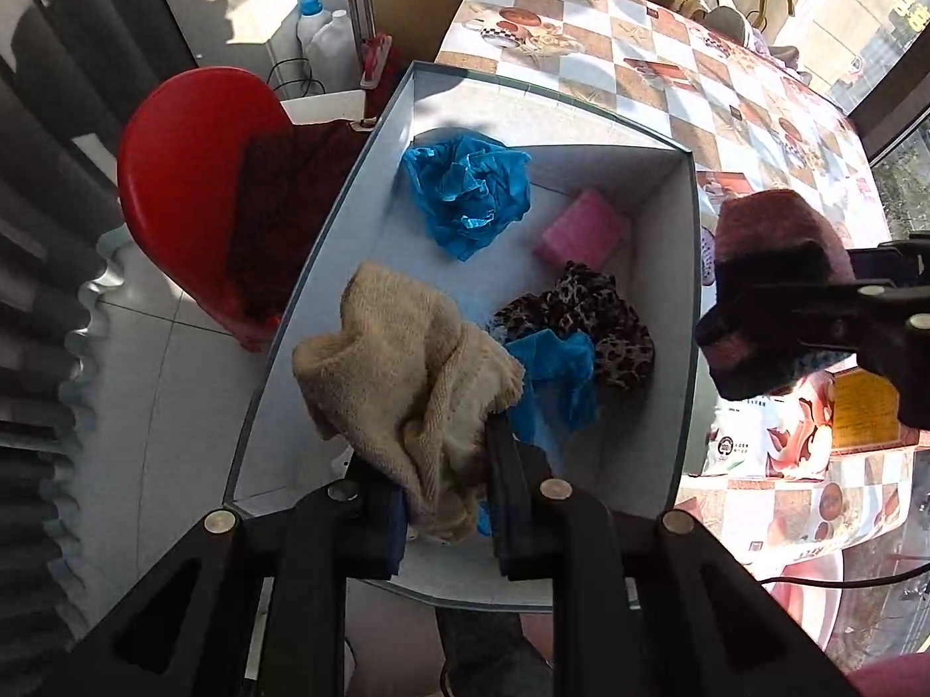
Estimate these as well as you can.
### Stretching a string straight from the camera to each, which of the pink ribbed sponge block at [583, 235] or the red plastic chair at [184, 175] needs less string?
The pink ribbed sponge block.

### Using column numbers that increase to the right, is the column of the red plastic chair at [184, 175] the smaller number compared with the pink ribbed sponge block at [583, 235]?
Yes.

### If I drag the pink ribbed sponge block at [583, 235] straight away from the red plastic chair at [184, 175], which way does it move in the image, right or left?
Right.

